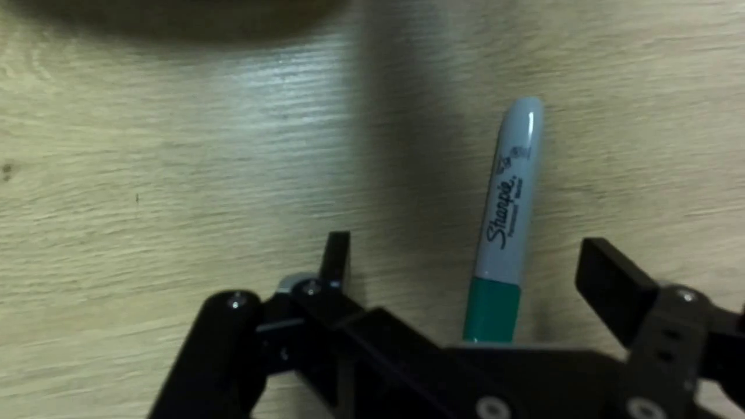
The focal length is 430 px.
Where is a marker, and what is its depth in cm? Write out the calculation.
Location: (505, 224)
Opposite edges: (483, 216), (529, 223)
Span in the image = √((529 - 483)² + (223 - 216)²) = 47 px
Real span ≈ 2.0 cm
Depth = focal length × real span / span in the image = 430 × 2.0 / 47 = 18.3 cm
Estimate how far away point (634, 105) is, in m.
0.215
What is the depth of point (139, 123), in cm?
20.2
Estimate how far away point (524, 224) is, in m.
0.192
